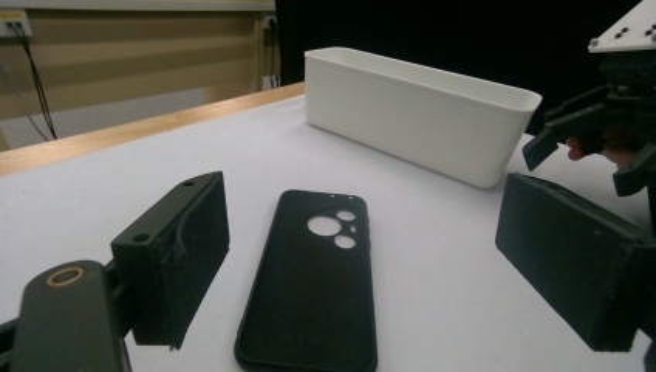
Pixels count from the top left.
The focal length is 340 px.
1. relative to the phone case at (310, 292), is the white bin at (418, 112) down or up in the photo
Up
2. In this wrist-camera image, is the phone case at (310, 292) farther from the camera than the white bin at (418, 112) or closer to it?
Closer
3. To get to the phone case at (310, 292) in this view, which way must the white bin at (418, 112) slide, left or right?
Left
